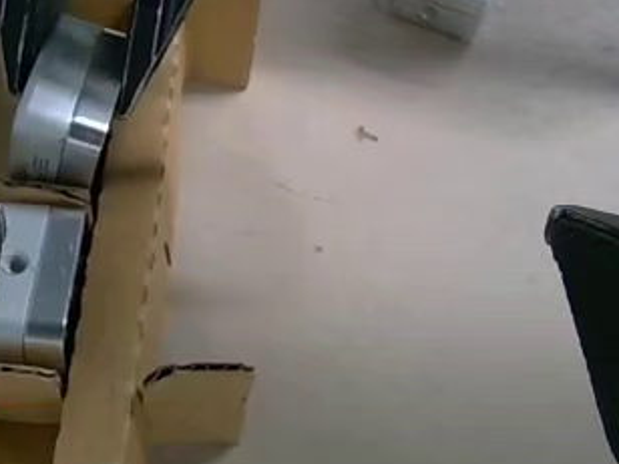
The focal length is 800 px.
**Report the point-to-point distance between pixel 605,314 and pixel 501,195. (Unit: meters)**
About 0.180 m.

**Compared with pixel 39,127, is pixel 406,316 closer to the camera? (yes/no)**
No.

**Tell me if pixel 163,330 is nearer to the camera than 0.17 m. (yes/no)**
No.

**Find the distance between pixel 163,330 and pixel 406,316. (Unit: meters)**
Best guess: 0.071 m.

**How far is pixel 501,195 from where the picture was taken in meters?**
I'd say 0.272 m.

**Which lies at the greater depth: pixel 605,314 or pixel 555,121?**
Pixel 555,121 is further away.

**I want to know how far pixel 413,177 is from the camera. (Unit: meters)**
Roughly 0.271 m.

